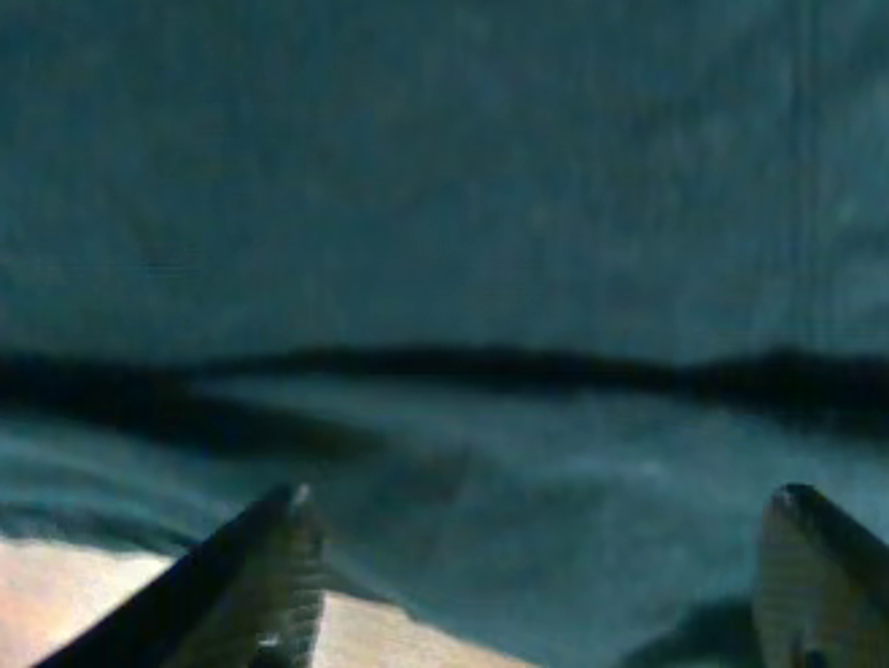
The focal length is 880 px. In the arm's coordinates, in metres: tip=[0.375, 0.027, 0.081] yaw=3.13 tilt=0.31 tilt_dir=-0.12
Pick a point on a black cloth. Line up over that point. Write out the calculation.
Black cloth: pixel (351, 103)
Where the gripper would land: (680, 212)
Error right in the picture: about -0.073 m
Error up in the picture: about 0.015 m
Picture right, in the arm's axes = (cos(yaw), sin(yaw)) = (cos(3.13), sin(3.13)) = (-1.000, 0.012)
Picture up, in the arm's axes = (-sin(yaw), cos(yaw)) = (-0.012, -1.000)
Move = error right * picture right + error up * picture up = -0.073 * (-1.000, 0.012) + 0.015 * (-0.012, -1.000) = (0.073, -0.016) m
New position = tip + move = (0.375, 0.027) + (0.073, -0.016) = (0.448, 0.011) m
Length of the move = sqrt(0.073^2 + (-0.016)^2) = 0.075 m
Already lined up (within 0.02 m)? 0.075 >= 0.02, so no
